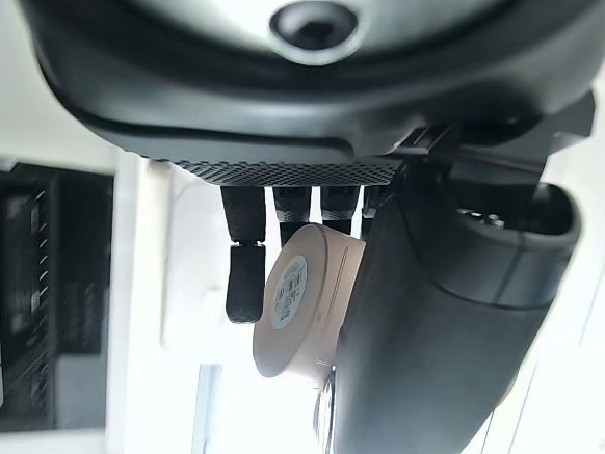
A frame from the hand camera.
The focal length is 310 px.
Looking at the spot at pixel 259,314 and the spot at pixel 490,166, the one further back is the spot at pixel 259,314.
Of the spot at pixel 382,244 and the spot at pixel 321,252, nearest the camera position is the spot at pixel 382,244.
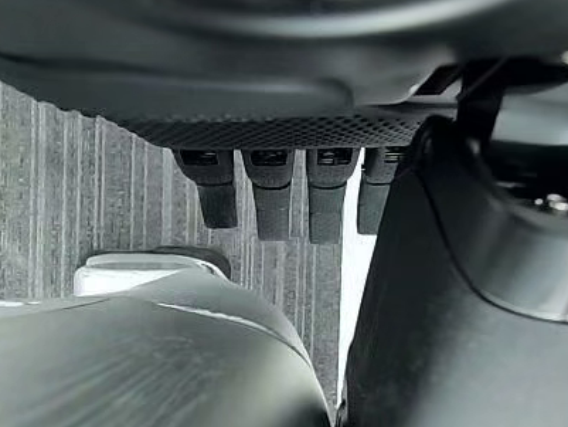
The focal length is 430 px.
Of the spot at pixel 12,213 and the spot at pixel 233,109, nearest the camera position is the spot at pixel 233,109.
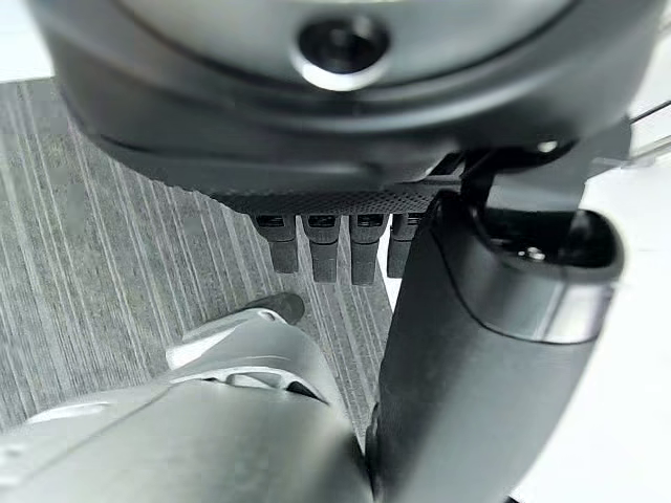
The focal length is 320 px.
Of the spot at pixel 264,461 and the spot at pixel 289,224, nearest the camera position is the spot at pixel 264,461.
